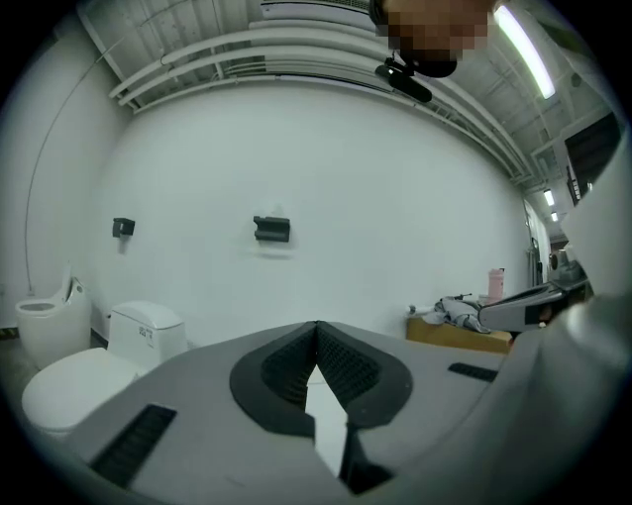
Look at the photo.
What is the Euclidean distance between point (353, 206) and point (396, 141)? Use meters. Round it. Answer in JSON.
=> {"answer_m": 0.79}
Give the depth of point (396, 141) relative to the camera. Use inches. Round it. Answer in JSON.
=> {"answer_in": 38}
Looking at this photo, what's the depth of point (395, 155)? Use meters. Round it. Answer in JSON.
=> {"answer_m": 0.93}
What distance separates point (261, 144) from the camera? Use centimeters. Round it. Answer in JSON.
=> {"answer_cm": 81}
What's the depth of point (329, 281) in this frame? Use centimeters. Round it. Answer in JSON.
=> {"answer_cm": 76}
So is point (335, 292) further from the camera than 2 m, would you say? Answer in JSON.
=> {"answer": false}
